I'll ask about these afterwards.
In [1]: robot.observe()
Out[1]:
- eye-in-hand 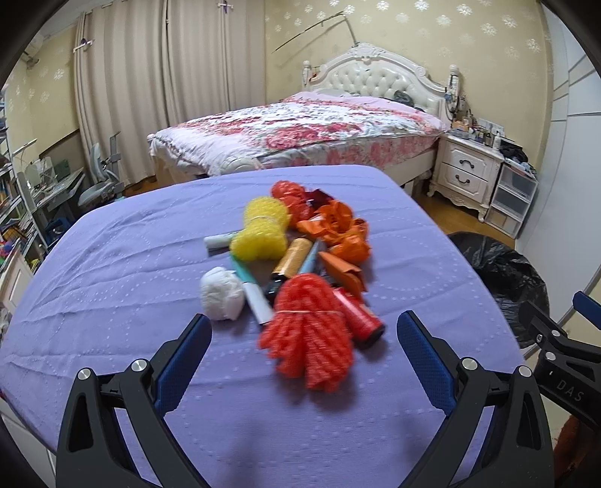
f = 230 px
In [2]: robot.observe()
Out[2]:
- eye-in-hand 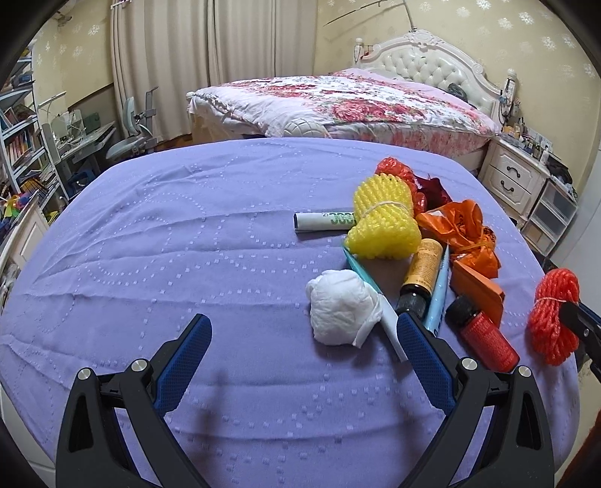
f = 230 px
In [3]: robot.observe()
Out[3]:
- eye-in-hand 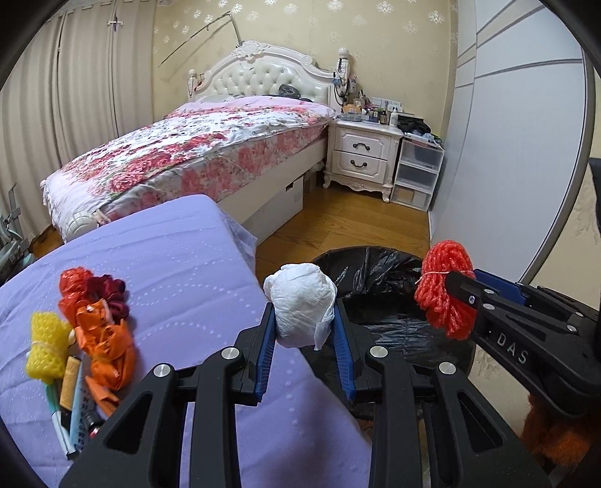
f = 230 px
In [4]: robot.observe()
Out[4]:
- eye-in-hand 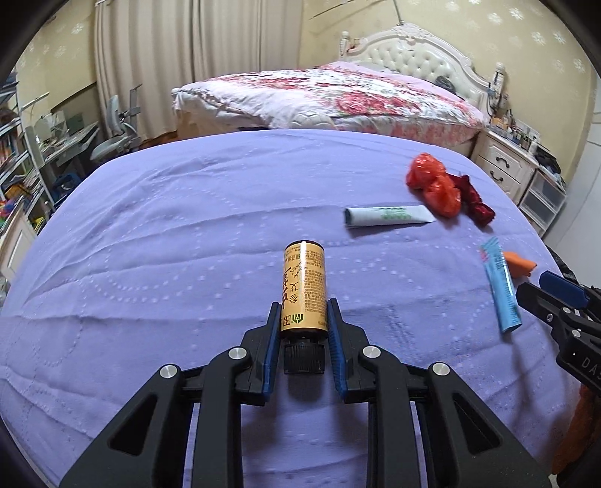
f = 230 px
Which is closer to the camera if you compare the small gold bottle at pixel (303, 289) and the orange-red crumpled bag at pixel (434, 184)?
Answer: The small gold bottle.
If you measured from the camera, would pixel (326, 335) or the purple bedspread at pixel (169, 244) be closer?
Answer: Pixel (326, 335).
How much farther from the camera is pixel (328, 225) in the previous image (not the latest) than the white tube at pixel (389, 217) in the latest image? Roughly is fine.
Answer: 1.2 m.
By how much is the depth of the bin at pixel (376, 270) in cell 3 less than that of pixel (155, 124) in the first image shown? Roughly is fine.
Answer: 1.5 m.
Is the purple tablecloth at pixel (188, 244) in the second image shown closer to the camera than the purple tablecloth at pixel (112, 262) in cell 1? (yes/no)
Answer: Yes.
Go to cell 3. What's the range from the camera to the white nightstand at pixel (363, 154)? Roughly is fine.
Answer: 1.5 m.
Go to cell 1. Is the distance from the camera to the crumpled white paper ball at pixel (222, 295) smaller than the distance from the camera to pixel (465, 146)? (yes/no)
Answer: Yes.
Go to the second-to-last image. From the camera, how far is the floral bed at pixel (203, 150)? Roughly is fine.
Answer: 0.7 m.
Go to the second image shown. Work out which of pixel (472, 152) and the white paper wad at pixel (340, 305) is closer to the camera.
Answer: The white paper wad at pixel (340, 305).
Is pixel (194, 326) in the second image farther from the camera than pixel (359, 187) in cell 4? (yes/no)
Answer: No.
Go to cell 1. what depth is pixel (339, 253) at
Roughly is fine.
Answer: 0.2 m.
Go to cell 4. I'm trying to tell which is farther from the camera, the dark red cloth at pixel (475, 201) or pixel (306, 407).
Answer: The dark red cloth at pixel (475, 201).
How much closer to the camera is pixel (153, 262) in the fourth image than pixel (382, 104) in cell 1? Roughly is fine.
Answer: 1.3 m.
